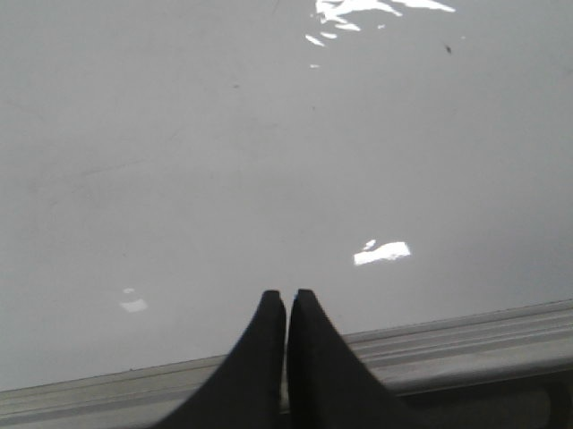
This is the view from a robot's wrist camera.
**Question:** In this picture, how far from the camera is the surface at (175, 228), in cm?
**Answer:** 15.6 cm.

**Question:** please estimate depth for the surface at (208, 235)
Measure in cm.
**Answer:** 15.5 cm.

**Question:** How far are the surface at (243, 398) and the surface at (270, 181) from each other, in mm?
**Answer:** 94 mm.

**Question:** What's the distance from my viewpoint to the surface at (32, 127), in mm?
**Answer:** 167 mm.

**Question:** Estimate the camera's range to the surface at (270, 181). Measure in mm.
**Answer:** 154 mm.

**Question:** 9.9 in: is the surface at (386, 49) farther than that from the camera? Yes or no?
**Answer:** No.

